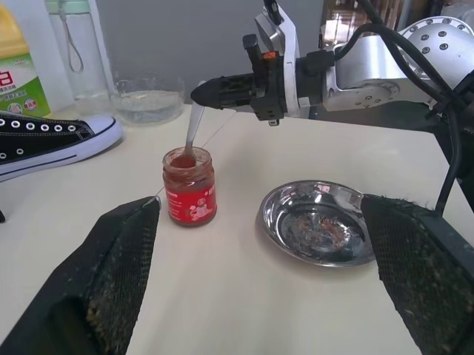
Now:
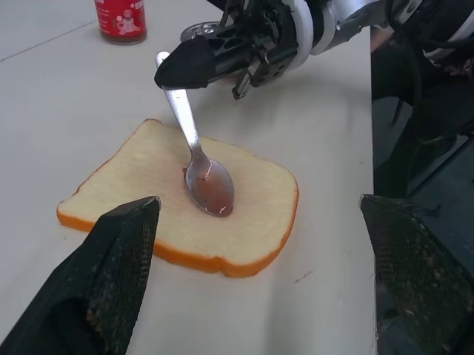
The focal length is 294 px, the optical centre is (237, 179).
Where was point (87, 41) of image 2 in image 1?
hidden
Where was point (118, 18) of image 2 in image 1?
[191, 206]
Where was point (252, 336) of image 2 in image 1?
out of view
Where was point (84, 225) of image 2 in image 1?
out of view
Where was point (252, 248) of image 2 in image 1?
out of view
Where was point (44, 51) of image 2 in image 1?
hidden
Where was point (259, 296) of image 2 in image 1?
out of view
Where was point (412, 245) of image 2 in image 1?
on the gripper
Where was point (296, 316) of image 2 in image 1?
out of view
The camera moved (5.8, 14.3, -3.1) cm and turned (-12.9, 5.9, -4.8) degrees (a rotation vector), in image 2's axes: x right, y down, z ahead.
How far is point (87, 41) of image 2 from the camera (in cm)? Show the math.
Same point in image 1: hidden, so can't triangulate
Depth by eye ≈ 35.9 cm
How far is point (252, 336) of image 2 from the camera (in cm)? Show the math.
Same point in image 1: out of view, so can't triangulate
Depth by eye ≈ 14.3 cm
